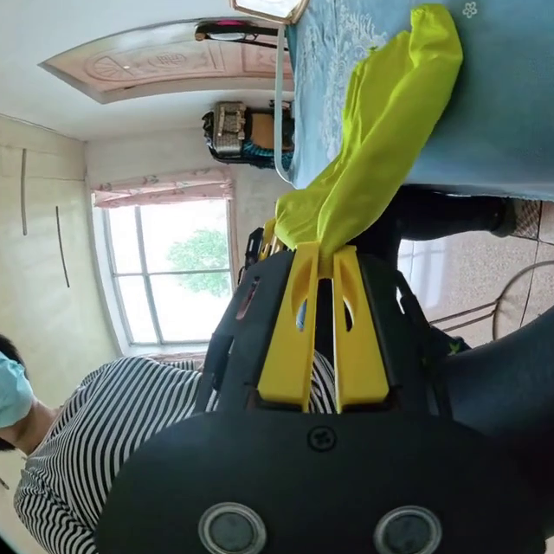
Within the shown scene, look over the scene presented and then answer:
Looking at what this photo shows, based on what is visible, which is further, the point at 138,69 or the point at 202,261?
the point at 202,261

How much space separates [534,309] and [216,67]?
8.854 ft

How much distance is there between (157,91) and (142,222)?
2.097 metres

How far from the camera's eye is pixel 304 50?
0.810 metres

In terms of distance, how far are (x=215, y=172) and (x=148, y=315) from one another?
2745 millimetres

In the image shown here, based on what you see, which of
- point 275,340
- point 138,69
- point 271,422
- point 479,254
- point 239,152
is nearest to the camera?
point 271,422

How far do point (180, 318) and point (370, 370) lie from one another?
4.516 meters

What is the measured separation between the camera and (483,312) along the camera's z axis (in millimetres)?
709

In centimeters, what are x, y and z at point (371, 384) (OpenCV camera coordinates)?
(2.6, 3.1, 6.2)

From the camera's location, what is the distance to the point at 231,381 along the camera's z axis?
0.067 meters

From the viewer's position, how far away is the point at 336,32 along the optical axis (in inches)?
18.90

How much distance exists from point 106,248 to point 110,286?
649mm

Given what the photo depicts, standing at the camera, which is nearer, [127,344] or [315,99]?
[315,99]

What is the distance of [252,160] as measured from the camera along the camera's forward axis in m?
2.825

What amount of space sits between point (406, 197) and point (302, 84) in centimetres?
84.9

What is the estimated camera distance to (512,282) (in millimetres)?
570

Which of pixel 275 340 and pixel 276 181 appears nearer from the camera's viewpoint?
pixel 275 340

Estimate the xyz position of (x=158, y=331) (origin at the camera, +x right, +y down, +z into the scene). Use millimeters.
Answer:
(-2171, 1014, 4192)

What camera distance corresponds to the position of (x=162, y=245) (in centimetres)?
369.2

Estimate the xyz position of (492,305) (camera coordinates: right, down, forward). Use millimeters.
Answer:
(784, 129, 664)

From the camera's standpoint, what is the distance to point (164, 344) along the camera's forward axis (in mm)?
4229

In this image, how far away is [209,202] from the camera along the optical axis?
348.7cm

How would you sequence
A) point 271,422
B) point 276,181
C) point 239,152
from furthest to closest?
point 276,181 → point 239,152 → point 271,422
